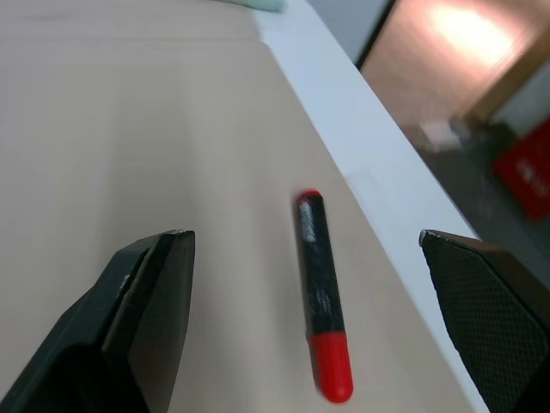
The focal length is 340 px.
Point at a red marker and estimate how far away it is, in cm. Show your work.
Position in the image: (322, 306)
Edge pixels: (302, 300), (339, 294)
Span in pixels = sqrt((339 - 302)^2 + (300 - 294)^2) = 37 px
Actual span ≈ 2.0 cm
Distance = focal length * actual span / span in pixels = 340 * 2.0 / 37 = 18.4 cm
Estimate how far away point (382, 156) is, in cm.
29.0
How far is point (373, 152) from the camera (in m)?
0.289
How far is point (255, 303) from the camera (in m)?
0.185
